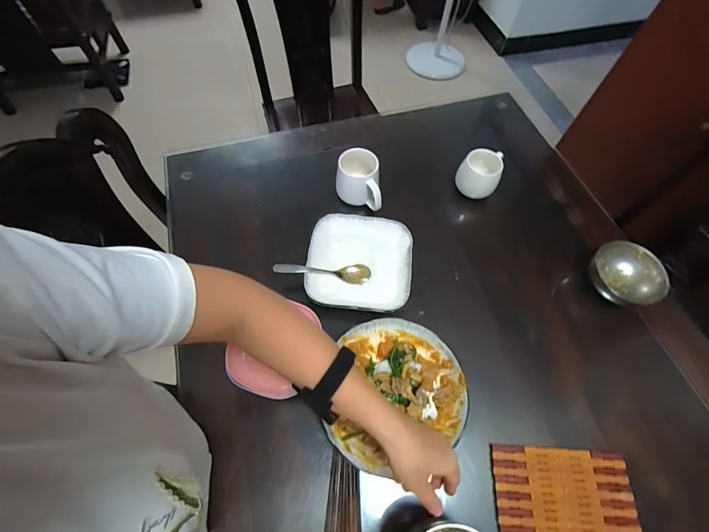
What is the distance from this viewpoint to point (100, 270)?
0.23m

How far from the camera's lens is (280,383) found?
0.53 metres

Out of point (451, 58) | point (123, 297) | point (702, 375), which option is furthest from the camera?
point (451, 58)

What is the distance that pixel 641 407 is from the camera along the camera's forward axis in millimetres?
646

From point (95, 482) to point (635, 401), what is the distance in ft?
2.77

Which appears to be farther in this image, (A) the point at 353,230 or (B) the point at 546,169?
(B) the point at 546,169

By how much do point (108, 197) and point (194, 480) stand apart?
0.56m

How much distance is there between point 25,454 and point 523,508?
0.58 m

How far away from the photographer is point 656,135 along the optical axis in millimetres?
1234

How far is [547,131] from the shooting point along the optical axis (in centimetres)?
189.5

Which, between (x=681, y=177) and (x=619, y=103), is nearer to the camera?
(x=681, y=177)

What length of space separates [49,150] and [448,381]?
726mm

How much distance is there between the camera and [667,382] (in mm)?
626

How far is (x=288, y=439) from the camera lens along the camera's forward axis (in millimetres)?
537

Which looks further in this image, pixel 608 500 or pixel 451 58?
pixel 451 58

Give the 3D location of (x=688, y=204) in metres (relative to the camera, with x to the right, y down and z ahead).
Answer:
(1.004, -0.186, 1.003)

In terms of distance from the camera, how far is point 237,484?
511mm

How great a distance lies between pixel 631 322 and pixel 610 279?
0.09 metres

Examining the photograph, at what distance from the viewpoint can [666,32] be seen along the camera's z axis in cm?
112.2

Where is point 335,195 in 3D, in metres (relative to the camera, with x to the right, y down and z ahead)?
(-0.041, -0.154, 0.734)

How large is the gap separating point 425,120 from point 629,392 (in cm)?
75.5

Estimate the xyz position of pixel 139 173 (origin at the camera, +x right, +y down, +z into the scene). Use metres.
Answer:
(-0.467, -0.201, 0.726)

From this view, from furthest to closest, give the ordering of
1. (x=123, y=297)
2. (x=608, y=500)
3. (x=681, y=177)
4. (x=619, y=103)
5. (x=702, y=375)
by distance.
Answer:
1. (x=619, y=103)
2. (x=681, y=177)
3. (x=702, y=375)
4. (x=608, y=500)
5. (x=123, y=297)
